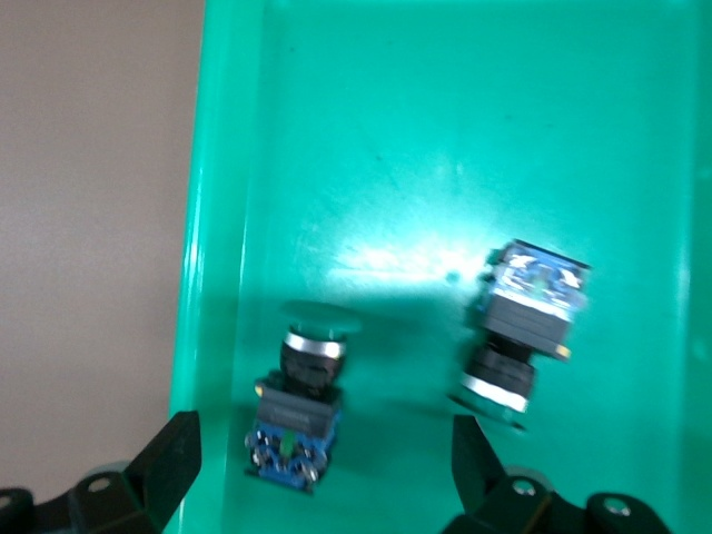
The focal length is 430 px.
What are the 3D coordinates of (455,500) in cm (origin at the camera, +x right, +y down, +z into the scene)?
(4.6, 11.0, 20.4)

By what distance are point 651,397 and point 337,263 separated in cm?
15.8

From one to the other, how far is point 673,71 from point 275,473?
10.22 inches

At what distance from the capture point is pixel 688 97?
0.652 feet

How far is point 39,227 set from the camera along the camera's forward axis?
0.24 m

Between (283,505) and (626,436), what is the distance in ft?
0.55

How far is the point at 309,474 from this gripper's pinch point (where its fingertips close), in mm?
40

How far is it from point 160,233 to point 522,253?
0.18 m

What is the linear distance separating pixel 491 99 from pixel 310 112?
0.09 m

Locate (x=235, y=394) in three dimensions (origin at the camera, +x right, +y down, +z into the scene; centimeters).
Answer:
(-6.3, 6.4, 21.8)

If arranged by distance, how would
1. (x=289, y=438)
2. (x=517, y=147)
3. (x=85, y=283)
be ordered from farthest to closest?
(x=85, y=283), (x=517, y=147), (x=289, y=438)

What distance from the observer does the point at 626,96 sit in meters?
0.20

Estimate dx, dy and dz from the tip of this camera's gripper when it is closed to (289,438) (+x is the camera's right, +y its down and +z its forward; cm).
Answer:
(-1.9, 1.4, 2.3)

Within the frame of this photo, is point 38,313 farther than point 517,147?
Yes

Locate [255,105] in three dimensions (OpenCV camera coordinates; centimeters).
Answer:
(-5.4, -8.5, 22.2)

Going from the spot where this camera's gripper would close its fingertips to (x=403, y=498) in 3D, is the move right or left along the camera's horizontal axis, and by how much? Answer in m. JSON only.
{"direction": "right", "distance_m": 0.032}

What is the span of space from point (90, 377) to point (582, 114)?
284 mm

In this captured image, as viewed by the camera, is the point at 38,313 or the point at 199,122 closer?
the point at 199,122

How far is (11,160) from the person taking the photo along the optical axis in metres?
0.24

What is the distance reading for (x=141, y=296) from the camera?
0.744 ft

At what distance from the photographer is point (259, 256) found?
0.22 meters

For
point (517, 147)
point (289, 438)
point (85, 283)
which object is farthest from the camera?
point (85, 283)

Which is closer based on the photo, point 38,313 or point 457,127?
point 457,127

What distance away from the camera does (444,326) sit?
0.682 feet

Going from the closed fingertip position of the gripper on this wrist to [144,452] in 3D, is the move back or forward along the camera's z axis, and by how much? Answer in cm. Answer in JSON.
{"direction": "back", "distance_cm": 4.3}

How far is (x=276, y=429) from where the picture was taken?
187 mm

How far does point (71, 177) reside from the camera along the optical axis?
235mm
